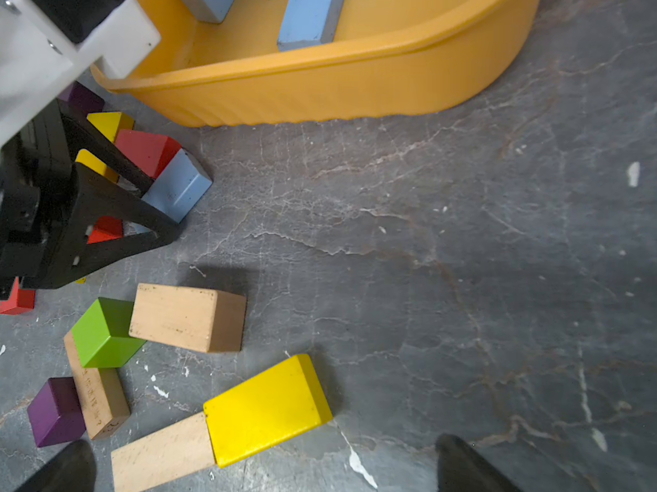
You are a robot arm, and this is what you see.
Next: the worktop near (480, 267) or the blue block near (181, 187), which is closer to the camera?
worktop
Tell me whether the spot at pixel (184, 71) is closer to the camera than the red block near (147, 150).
yes
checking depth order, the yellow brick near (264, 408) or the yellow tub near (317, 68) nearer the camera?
yellow tub
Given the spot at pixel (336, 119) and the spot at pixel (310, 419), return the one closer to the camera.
spot at pixel (310, 419)
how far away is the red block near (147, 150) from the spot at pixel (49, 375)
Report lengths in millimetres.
184
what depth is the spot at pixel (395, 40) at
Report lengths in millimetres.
122
